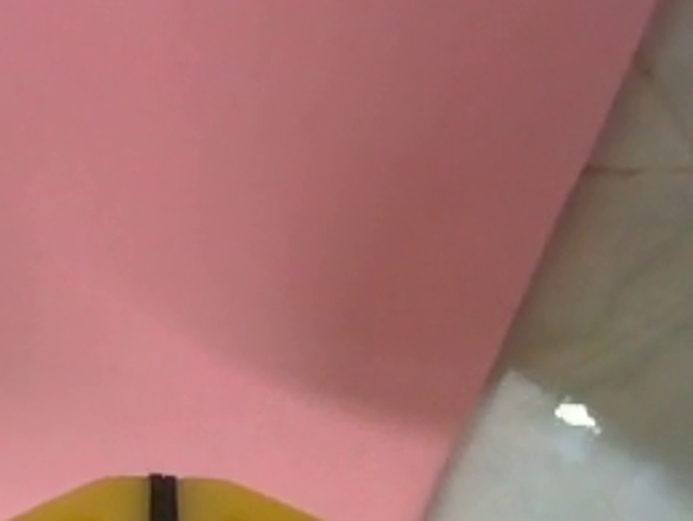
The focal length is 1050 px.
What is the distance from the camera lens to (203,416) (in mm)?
131

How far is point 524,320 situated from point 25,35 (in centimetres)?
6.8

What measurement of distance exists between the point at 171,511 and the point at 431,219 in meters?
0.039

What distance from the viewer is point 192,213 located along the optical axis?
0.120 meters

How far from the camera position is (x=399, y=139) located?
0.103 metres

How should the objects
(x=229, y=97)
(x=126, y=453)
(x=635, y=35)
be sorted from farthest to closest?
1. (x=126, y=453)
2. (x=229, y=97)
3. (x=635, y=35)

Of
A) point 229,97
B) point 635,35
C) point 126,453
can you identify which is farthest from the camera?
point 126,453

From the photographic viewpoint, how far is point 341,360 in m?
0.117

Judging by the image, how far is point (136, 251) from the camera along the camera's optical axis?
12.7 centimetres

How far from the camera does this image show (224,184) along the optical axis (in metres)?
0.116

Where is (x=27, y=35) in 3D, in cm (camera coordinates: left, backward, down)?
(3.9, -12.4, -2.8)

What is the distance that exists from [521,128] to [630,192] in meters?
0.011

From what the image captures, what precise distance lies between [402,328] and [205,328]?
2.6 cm

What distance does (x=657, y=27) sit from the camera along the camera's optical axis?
8.9 centimetres

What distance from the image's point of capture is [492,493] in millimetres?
115

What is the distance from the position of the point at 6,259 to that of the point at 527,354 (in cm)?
7.3

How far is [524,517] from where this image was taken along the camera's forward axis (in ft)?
0.373

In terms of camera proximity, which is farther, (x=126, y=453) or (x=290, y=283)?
(x=126, y=453)

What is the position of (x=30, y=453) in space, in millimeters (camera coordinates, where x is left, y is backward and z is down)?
(48, -156, 29)

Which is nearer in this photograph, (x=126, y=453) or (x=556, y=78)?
(x=556, y=78)

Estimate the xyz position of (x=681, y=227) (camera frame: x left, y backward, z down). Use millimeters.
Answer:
(-28, -94, -3)

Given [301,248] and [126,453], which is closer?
[301,248]

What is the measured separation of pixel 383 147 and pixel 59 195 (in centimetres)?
4.8
